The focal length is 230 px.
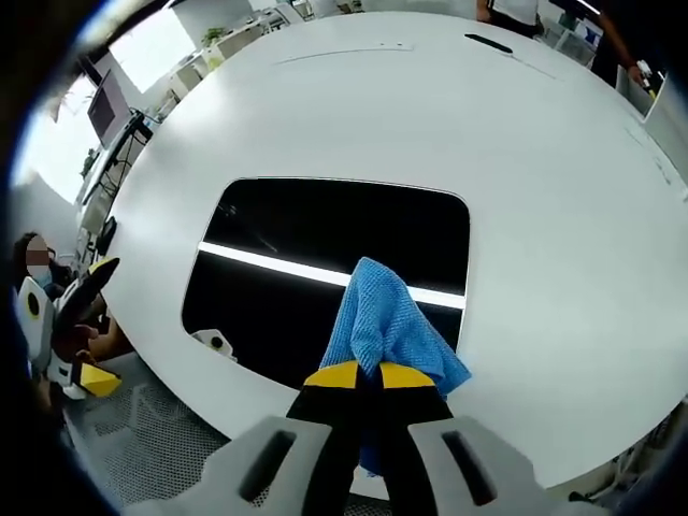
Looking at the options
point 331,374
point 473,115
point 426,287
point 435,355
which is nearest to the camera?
point 331,374

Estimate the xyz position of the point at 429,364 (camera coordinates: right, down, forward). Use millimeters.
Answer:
(38, 55, 107)

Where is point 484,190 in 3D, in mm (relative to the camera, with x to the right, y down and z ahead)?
(102, -56, 155)

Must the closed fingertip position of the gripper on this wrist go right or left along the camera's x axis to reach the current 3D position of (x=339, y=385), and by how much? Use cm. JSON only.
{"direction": "left", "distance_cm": 1.9}

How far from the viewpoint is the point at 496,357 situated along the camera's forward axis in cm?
11.8

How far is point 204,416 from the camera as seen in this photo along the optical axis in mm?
135

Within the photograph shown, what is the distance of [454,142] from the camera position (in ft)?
0.576

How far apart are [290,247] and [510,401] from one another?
0.642 feet

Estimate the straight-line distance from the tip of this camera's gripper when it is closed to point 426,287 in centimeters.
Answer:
5.1

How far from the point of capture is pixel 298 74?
281mm

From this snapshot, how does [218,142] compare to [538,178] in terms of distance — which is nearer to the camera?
[538,178]

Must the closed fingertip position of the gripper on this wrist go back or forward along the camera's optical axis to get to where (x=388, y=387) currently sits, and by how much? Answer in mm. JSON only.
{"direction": "back", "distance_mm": 47}

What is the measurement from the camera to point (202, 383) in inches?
5.73

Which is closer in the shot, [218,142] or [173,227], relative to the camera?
[173,227]

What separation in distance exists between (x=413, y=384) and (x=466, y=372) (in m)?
0.052

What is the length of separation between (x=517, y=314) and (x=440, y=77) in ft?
1.000

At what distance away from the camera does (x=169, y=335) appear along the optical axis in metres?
0.166

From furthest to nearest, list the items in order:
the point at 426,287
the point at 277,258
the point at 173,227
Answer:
the point at 173,227, the point at 277,258, the point at 426,287

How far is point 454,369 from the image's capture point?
0.110 m

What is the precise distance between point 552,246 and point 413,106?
196 mm

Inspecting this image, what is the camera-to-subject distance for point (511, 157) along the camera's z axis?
0.162 metres

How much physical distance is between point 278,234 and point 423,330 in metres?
0.125

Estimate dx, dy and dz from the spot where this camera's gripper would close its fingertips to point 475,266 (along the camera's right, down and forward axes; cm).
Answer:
(6.9, -5.2, 1.1)

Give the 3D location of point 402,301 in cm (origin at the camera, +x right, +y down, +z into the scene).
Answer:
(2.4, 2.2, 11.7)

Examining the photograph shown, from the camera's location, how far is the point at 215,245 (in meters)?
0.180

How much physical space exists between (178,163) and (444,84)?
1.376 ft

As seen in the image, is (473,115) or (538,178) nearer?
(538,178)
